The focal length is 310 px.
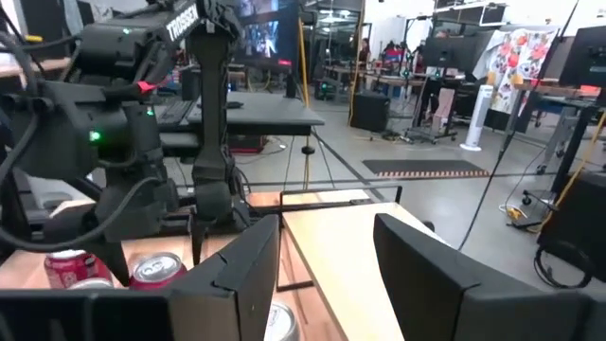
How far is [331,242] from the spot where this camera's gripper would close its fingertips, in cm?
29.5

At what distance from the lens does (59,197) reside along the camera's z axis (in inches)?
81.78

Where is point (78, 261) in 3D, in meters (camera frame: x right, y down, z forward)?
(-0.271, 0.109, 0.370)

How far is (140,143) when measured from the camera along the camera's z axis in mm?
304

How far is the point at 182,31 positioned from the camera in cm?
38.1

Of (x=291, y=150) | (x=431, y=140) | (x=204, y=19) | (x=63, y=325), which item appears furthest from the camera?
(x=431, y=140)

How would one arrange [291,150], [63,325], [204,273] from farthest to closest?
[291,150] > [204,273] > [63,325]

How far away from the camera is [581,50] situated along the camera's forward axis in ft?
7.347

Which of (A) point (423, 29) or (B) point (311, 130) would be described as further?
(A) point (423, 29)

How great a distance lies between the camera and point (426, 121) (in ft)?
14.389

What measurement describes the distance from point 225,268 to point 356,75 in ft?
17.194

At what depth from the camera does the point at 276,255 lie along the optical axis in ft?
0.315

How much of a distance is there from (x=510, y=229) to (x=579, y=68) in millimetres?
1301

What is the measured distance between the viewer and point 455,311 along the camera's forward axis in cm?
6.0

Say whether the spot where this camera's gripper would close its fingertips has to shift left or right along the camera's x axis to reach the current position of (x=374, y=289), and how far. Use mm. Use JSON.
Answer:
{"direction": "right", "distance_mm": 67}

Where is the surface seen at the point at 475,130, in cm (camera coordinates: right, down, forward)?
(227.5, -54.2, 396.6)

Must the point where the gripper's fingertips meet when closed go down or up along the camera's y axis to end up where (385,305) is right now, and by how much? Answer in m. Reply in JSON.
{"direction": "down", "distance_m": 0.114}

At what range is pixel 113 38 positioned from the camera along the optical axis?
293mm

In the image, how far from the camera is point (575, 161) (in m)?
2.759

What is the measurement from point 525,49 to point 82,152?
19.109 feet

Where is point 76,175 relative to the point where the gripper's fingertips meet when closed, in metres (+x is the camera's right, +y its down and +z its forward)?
(-0.190, -0.016, 0.134)

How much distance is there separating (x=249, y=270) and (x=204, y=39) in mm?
525

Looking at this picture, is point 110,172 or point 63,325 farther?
point 110,172

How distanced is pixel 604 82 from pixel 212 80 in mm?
2815

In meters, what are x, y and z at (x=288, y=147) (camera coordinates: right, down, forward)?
(-0.145, -0.290, 3.628)

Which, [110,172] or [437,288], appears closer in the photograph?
[437,288]

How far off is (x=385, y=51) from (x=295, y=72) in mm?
4417
